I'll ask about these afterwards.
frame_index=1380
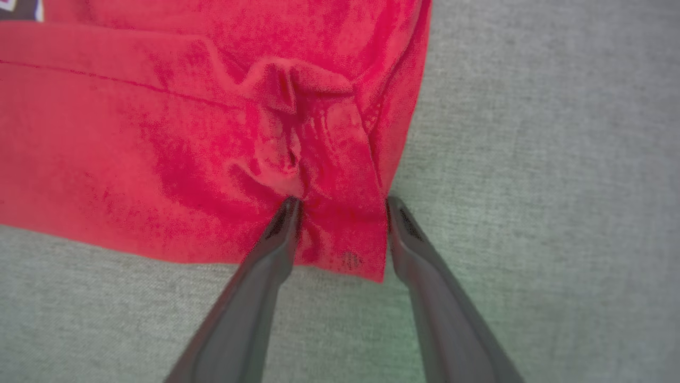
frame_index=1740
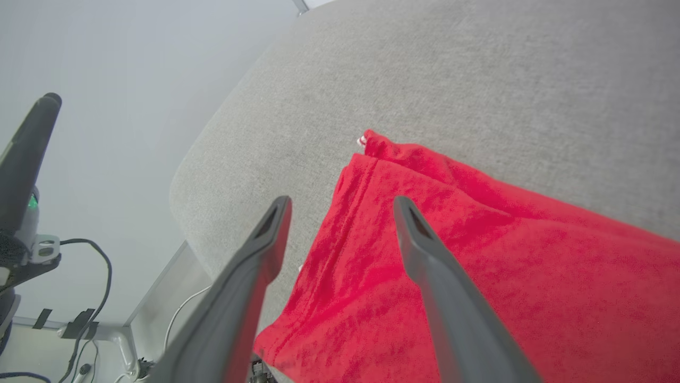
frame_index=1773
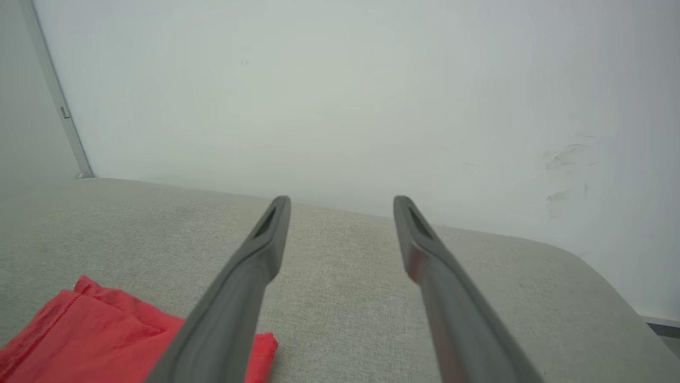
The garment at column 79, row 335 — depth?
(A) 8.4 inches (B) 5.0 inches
A
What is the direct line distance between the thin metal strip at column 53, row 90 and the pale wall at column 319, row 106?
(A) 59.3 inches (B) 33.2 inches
B
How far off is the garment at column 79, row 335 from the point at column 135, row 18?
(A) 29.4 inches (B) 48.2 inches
A
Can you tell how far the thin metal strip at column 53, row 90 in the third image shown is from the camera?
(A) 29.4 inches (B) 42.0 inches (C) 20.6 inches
A
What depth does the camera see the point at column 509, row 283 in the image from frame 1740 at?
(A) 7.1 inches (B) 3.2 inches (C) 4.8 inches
C
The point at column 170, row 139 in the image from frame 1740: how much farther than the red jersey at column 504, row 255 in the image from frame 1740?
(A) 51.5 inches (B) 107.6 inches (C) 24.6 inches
C
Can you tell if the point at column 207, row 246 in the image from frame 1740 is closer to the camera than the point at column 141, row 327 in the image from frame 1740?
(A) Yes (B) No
A
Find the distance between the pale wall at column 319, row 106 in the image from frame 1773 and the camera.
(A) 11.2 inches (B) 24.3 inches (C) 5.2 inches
B
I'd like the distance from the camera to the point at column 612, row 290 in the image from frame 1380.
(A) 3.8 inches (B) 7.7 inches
A
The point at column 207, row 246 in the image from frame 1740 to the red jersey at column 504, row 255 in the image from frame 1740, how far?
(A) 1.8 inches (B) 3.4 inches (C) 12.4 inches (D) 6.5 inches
C
